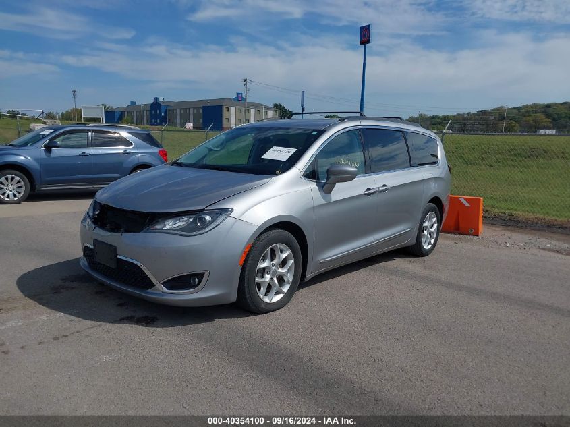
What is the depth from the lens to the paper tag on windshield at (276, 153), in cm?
507.8
